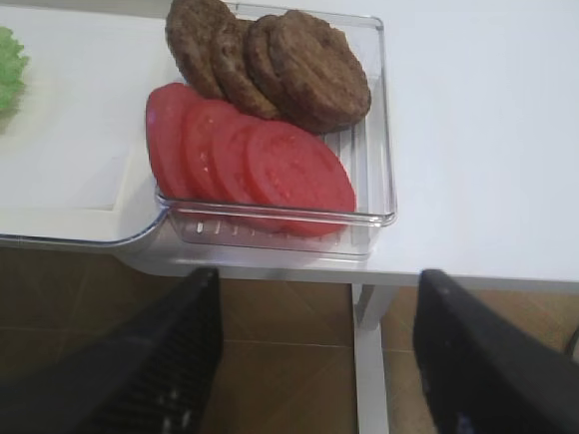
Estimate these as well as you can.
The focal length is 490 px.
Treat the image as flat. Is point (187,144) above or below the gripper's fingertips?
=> Above.
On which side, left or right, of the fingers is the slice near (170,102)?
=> Left.
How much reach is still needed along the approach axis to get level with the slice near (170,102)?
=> 0.172 metres.
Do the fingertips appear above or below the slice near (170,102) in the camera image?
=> Below.
